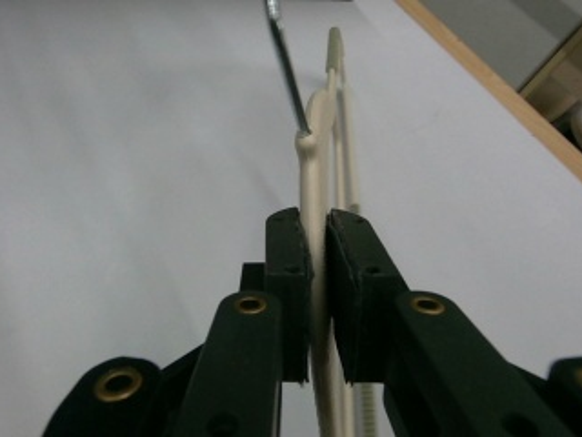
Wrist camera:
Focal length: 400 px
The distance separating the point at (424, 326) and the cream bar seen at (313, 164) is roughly 4.7 centimetres.
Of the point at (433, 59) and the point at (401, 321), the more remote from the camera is the point at (433, 59).
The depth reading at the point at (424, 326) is 6.5 centimetres.
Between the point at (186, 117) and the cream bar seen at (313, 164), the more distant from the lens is the point at (186, 117).
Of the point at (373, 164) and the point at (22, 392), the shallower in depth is the point at (22, 392).
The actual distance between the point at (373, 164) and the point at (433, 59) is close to 19.6 centimetres.
